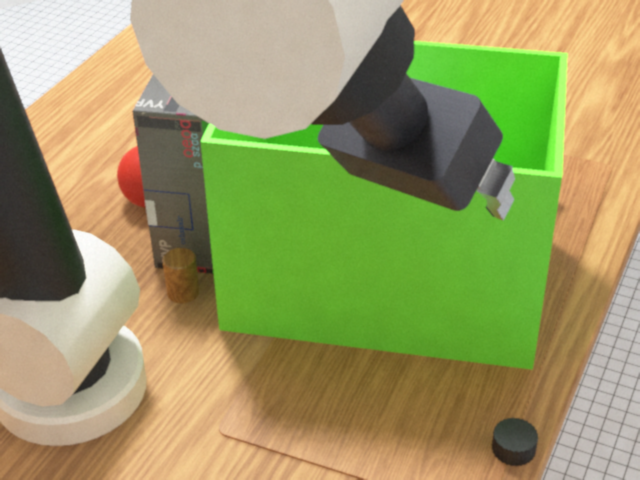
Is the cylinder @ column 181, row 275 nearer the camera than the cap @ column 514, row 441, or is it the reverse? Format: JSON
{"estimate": "cap"}
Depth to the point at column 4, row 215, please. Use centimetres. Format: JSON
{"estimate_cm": 85.6}
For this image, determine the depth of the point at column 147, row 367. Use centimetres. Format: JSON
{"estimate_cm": 104.3}
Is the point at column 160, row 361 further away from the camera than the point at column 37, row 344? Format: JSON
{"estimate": true}
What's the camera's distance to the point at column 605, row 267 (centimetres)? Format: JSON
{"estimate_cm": 114.4}
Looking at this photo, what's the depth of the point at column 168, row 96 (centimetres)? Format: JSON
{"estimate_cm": 104.9}
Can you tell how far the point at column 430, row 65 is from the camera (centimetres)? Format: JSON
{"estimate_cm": 107.1}
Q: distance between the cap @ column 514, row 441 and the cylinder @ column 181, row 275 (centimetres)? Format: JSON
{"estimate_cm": 36.0}
